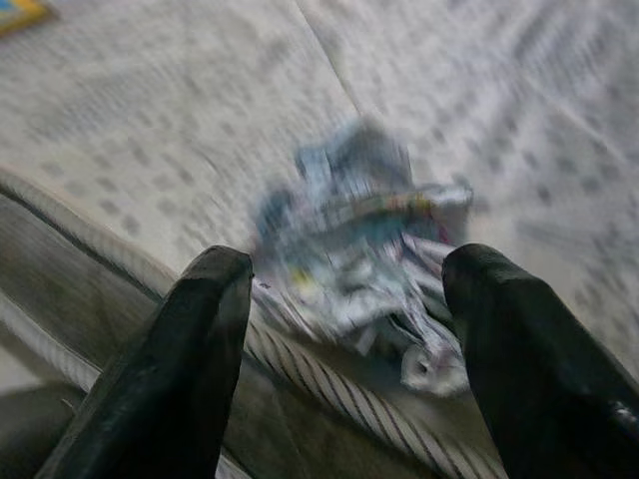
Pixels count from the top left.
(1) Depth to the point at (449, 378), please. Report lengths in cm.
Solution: 10.9 cm.
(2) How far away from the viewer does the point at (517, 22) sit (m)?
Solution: 0.263 m.
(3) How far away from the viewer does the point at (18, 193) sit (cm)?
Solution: 19.3 cm.
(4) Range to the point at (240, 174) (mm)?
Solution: 184 mm.
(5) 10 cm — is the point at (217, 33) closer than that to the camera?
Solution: No.
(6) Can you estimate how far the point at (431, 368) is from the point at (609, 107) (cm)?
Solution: 16.4 cm.
